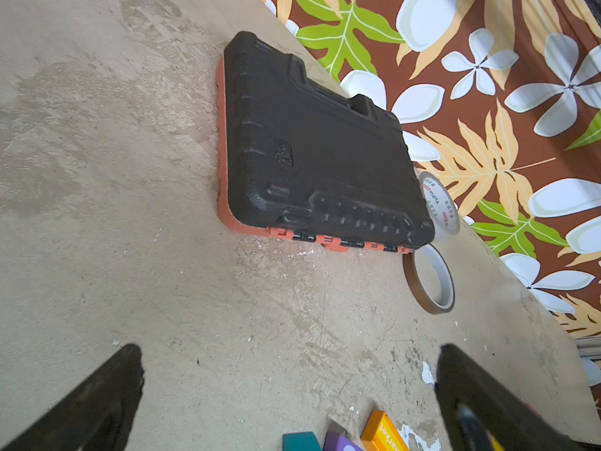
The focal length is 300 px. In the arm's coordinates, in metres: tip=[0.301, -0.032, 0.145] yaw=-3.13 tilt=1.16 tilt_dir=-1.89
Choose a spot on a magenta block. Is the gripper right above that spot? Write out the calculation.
Magenta block: pixel (343, 445)
Going straight down, the gripper lands at: (154, 388)
Offset right in the picture ~ 0.143 m
Offset up in the picture ~ -0.033 m
Picture right, in the arm's axes = (cos(yaw), sin(yaw)) = (cos(-3.13), sin(-3.13)) = (-1.000, -0.012)
Picture up, in the arm's axes = (-sin(yaw), cos(yaw)) = (0.012, -1.000)
Move = offset right * picture right + offset up * picture up = 0.143 * (-1.000, -0.012) + (-0.033) * (0.012, -1.000) = (-0.143, 0.031) m
Goal = tip + move = (0.301, -0.032) + (-0.143, 0.031) = (0.158, -0.001) m
Length of the move = sqrt((-0.143)**2 + 0.031**2) = 0.146 m
Lined up (within 0.02 m)? 0.146 >= 0.02, so no
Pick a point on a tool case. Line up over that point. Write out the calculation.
Tool case: pixel (316, 173)
Going straight down, the gripper lands at: (154, 388)
Offset right in the picture ~ 0.088 m
Offset up in the picture ~ 0.155 m
Picture right, in the arm's axes = (cos(yaw), sin(yaw)) = (cos(-3.13), sin(-3.13)) = (-1.000, -0.012)
Picture up, in the arm's axes = (-sin(yaw), cos(yaw)) = (0.012, -1.000)
Move = offset right * picture right + offset up * picture up = 0.088 * (-1.000, -0.012) + 0.155 * (0.012, -1.000) = (-0.086, -0.156) m
Goal = tip + move = (0.301, -0.032) + (-0.086, -0.156) = (0.215, -0.188) m
Length of the move = sqrt((-0.086)**2 + (-0.156)**2) = 0.178 m
Lined up before the move (within 0.02 m)? 0.178 >= 0.02, so no
